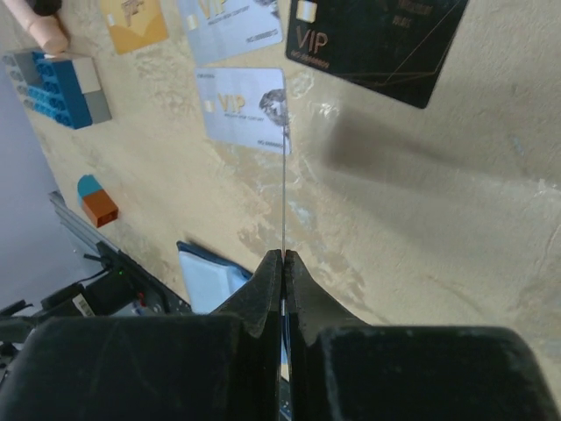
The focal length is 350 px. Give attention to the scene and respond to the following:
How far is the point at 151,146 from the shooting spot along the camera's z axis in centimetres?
34.1

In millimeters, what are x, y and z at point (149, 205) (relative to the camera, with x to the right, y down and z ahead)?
(-165, -12, 412)

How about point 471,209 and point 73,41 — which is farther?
point 73,41

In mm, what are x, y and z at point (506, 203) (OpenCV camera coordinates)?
(100, -6, 155)

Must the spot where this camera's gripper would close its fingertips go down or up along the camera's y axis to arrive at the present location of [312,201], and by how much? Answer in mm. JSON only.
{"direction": "up", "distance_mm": 28}

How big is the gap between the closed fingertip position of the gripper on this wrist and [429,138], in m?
0.09

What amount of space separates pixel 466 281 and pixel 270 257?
12.0 centimetres

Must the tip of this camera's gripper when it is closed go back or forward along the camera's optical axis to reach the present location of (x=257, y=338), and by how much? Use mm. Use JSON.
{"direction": "back", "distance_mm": 107}

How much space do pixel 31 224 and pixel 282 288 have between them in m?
0.79

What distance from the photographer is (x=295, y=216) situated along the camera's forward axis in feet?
0.82

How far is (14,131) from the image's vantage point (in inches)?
23.73

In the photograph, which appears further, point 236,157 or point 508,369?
point 236,157

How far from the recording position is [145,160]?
1.193ft

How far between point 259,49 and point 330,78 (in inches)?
2.03

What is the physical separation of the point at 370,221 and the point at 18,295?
0.83 meters

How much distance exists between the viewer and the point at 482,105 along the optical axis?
5.65 inches

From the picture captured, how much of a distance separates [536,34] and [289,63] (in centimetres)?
11.6

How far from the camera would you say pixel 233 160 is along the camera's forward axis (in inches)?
10.55

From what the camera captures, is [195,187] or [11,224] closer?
[195,187]

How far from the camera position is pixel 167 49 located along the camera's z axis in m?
0.26

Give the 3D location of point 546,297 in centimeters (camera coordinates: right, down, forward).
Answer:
(12.4, 3.9, 16.3)

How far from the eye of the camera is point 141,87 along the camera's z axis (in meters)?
0.30

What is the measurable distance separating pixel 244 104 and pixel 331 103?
0.07 m

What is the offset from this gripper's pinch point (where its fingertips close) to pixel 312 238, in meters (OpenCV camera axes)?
(0.020, -0.002, 0.101)

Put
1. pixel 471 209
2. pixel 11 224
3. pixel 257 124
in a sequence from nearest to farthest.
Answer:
pixel 471 209 → pixel 257 124 → pixel 11 224

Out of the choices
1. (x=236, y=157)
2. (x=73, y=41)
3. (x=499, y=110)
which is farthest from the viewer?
(x=73, y=41)

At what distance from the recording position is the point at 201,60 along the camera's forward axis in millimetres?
239
